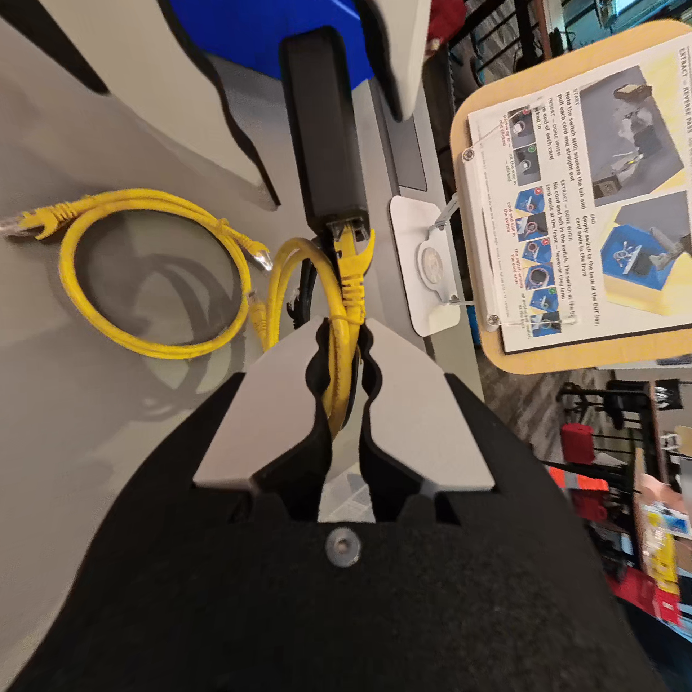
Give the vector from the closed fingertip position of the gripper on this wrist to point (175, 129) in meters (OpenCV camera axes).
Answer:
(-0.047, -0.050, -0.062)

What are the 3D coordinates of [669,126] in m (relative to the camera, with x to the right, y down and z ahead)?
(0.328, -0.222, 0.294)

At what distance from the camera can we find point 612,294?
1.071 feet

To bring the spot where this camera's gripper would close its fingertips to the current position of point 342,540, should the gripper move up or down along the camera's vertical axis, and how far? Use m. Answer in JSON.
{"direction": "down", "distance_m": 0.045}

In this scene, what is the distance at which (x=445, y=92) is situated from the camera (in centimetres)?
220.7

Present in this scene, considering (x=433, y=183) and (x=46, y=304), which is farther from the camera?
(x=433, y=183)

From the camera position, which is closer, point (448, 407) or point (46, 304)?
point (448, 407)

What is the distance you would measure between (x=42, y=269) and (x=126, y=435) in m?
0.120

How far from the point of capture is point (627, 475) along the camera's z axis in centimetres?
211.9

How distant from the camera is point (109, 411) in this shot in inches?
7.89

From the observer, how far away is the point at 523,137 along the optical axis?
0.327m

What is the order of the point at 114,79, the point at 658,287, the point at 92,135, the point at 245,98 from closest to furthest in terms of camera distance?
1. the point at 114,79
2. the point at 92,135
3. the point at 245,98
4. the point at 658,287

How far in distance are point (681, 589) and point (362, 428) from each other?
6384 millimetres

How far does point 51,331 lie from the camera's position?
18.4cm

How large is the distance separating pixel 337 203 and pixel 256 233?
226mm

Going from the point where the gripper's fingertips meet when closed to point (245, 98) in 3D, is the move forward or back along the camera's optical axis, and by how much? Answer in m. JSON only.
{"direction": "forward", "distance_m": 0.150}

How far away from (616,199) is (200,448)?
1.464ft

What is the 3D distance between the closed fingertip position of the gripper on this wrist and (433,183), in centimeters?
52.4

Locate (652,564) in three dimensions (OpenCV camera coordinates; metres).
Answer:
(2.192, 1.563, 2.079)

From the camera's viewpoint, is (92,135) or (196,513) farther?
(92,135)

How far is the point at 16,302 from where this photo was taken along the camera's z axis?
0.175m

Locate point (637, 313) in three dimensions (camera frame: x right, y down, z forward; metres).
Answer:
(0.324, -0.036, 0.323)

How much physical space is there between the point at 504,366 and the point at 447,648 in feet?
1.233

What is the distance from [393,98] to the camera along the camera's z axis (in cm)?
9.8

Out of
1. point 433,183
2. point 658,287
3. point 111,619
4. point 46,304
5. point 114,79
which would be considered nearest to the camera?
point 111,619

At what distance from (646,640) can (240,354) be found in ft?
9.355

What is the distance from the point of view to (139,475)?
64 mm
